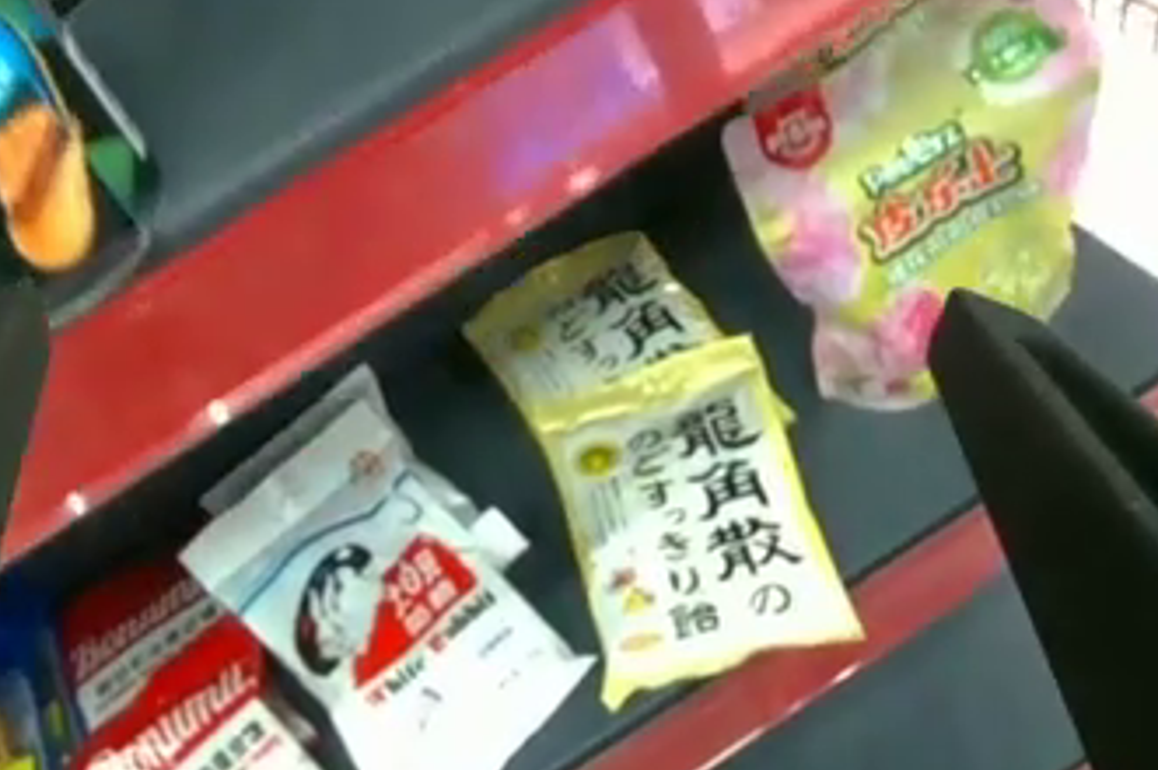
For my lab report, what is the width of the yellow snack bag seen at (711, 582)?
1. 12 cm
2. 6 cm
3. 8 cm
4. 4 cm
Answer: 1. 12 cm
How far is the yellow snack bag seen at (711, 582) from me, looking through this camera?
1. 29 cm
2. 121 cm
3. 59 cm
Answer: 3. 59 cm
